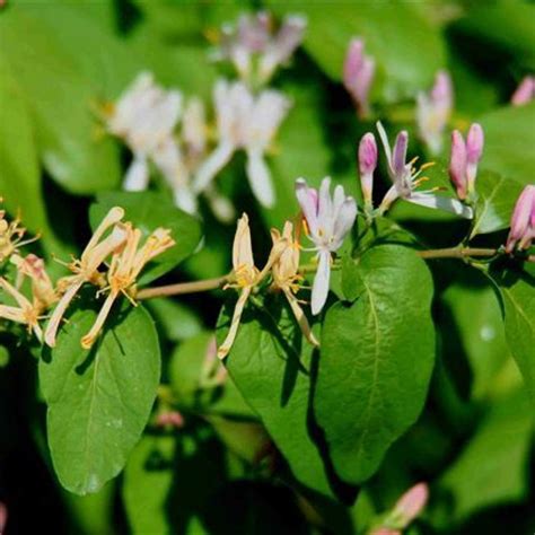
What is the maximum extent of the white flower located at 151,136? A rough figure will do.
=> About 1 inch
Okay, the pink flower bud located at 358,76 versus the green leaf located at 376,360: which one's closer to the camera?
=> The green leaf
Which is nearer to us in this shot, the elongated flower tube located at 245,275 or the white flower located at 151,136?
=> The elongated flower tube
